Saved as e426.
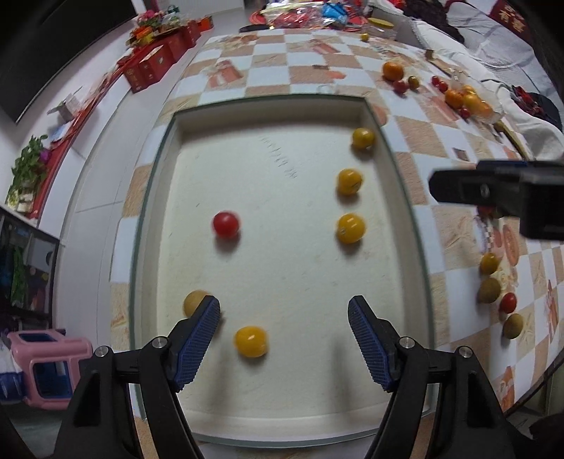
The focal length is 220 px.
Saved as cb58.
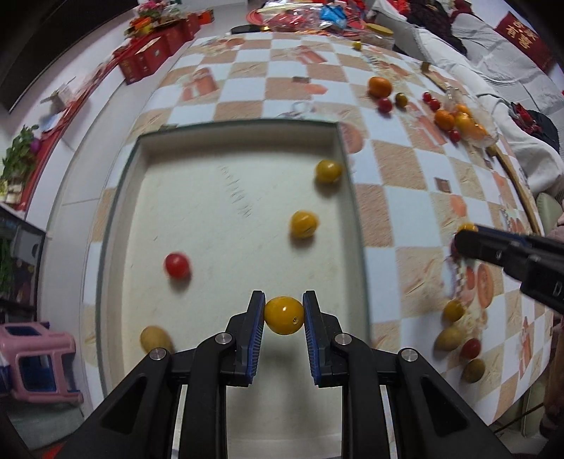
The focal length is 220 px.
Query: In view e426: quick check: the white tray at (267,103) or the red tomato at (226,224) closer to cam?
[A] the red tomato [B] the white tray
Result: A
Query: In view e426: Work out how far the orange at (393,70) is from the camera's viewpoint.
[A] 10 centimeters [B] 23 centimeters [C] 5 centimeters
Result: B
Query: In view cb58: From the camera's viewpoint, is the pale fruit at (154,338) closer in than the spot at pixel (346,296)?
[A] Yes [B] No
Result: A
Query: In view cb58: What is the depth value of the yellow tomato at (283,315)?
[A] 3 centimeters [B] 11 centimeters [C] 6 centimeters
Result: B
